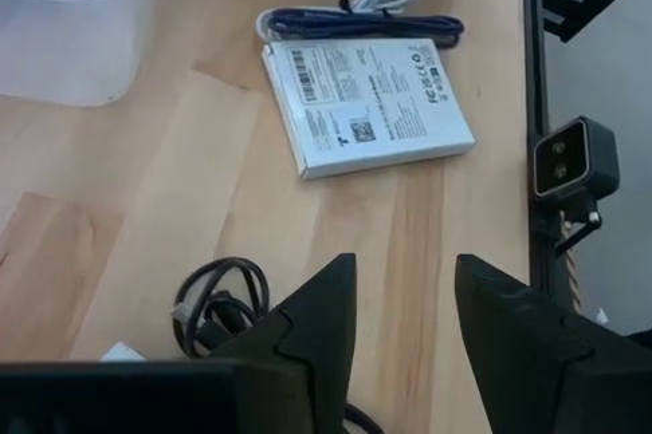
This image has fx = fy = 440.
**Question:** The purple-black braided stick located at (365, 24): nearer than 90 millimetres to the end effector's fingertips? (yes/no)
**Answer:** no

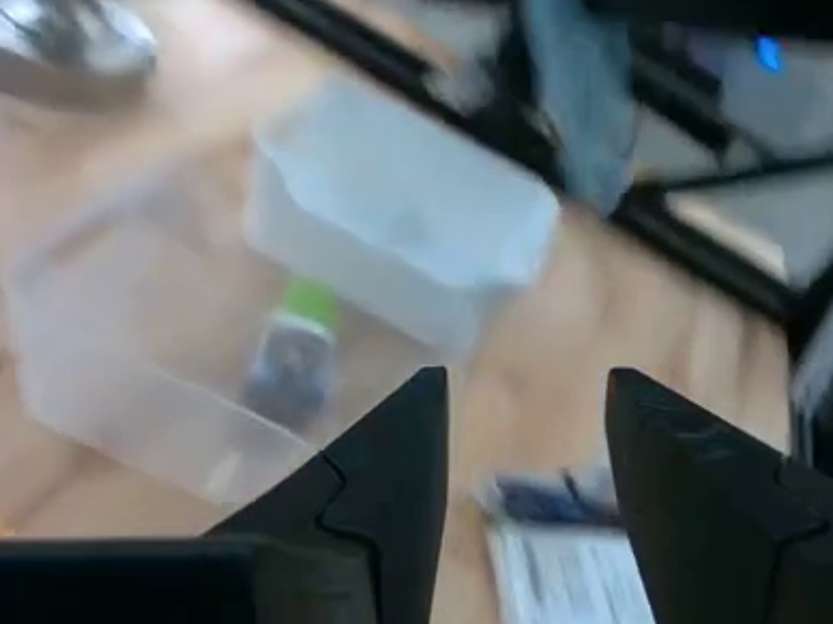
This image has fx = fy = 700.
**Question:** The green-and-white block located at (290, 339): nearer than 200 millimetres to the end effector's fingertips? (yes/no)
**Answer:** no

